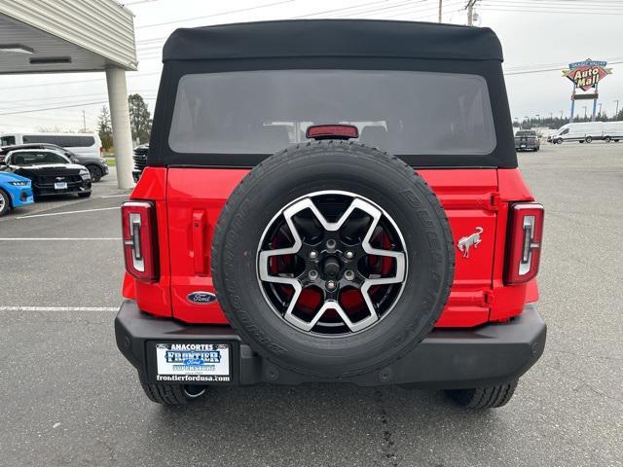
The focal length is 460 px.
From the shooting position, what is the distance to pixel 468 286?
2.11 metres

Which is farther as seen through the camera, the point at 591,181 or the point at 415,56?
the point at 591,181

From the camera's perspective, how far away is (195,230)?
2.09m

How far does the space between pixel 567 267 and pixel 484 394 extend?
12.5 ft

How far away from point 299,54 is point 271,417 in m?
1.94

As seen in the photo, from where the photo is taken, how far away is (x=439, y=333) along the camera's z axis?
6.88 feet

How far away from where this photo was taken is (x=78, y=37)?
12.0 metres

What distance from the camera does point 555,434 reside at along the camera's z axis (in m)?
2.45

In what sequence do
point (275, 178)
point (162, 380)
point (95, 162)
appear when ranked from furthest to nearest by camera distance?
1. point (95, 162)
2. point (162, 380)
3. point (275, 178)

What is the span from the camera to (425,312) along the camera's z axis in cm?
180

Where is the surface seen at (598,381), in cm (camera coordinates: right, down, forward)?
(185, 96, 297)

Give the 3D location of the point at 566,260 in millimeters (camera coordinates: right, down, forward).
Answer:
(3290, 346, 5938)

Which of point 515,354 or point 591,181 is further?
point 591,181

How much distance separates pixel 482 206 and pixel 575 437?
4.60 feet

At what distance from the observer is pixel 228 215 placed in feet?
5.91

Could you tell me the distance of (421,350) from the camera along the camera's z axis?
2006mm

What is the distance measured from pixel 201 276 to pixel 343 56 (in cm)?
122

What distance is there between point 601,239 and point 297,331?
6.83 meters

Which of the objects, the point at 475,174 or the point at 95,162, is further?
the point at 95,162

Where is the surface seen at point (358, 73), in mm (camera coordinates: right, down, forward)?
(222, -754, 2162)

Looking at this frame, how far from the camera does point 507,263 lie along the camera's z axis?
2107 mm

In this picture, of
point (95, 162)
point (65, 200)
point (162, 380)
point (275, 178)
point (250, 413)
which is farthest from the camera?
point (95, 162)

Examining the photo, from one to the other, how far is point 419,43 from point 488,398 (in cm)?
189
